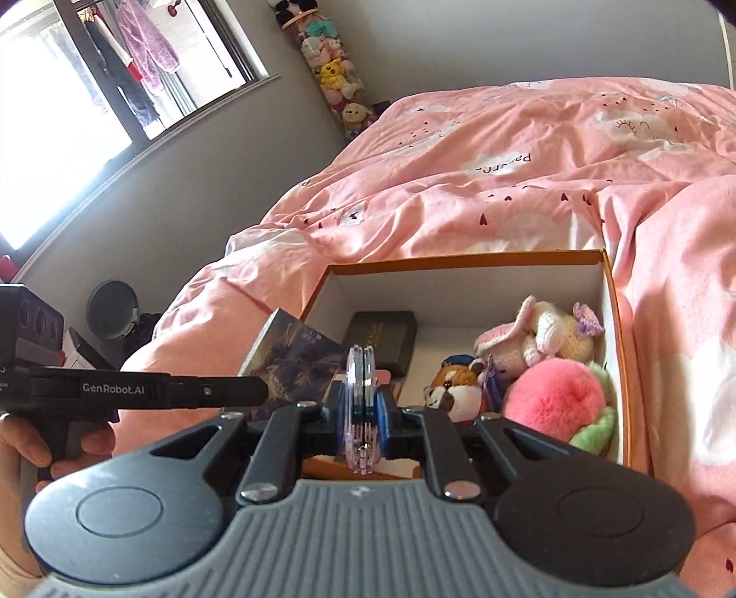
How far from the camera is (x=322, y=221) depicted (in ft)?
2.296

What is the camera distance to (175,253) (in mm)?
1369

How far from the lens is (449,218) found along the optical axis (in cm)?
44.7

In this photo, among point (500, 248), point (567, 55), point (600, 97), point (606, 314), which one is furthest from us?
point (567, 55)

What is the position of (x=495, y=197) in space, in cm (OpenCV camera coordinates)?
(17.8, -15.1, 42.0)

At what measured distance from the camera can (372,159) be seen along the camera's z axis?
0.807 m

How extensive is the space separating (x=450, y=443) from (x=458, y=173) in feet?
2.120

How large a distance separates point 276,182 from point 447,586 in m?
1.949

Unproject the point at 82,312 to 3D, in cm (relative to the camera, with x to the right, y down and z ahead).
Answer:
(-110.1, 0.5, 104.1)

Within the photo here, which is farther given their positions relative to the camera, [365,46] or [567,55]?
[365,46]

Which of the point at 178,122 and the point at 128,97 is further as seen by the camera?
the point at 128,97

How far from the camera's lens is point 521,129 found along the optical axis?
599 millimetres

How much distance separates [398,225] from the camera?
50.5 cm

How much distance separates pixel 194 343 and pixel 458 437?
39.8 cm

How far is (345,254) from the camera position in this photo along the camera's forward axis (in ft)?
1.853

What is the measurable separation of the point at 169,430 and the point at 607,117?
3.025 ft

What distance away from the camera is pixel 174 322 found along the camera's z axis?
1.631ft

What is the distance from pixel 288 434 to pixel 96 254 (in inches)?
57.81

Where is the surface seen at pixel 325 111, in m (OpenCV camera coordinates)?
(-0.230, -1.300, 1.981)

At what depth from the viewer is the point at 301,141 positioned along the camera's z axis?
187.0 cm

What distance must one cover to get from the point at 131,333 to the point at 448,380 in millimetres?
1308

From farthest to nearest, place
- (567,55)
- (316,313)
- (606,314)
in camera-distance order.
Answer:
(567,55) > (316,313) > (606,314)

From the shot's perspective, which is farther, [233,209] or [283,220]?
[233,209]
